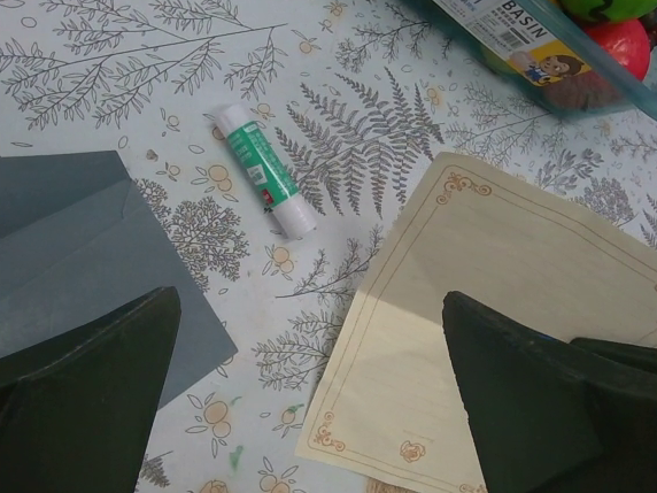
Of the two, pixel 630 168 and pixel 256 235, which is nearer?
pixel 256 235

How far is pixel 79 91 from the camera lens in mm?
227

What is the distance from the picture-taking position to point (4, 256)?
0.20 m

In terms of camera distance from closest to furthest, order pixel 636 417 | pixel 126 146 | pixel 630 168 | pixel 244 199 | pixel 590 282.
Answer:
1. pixel 636 417
2. pixel 590 282
3. pixel 126 146
4. pixel 244 199
5. pixel 630 168

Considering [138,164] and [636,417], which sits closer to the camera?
[636,417]

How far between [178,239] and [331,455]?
15.6 centimetres

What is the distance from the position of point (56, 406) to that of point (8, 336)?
0.511 ft

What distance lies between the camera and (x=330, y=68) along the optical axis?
303 mm

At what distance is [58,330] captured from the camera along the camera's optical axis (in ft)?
0.69

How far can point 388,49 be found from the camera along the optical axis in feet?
1.08

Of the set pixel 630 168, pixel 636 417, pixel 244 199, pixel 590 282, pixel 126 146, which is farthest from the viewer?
pixel 630 168

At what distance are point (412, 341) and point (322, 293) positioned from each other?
0.208 ft

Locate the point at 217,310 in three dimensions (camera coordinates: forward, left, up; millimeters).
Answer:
(247, 61, -35)

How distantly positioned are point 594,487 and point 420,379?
0.729 feet

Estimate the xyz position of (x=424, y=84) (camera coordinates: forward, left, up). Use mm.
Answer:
(341, -72, 122)

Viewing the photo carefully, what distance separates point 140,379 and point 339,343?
169 mm

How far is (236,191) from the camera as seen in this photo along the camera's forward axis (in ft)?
0.85

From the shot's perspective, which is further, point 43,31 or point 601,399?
point 43,31

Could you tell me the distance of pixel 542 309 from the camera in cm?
23.4

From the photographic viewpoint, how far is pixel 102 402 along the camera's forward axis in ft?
0.32

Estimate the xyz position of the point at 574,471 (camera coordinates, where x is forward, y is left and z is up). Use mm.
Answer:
(76, -41, -38)

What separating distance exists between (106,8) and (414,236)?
0.21m

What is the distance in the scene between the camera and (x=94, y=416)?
0.09 metres
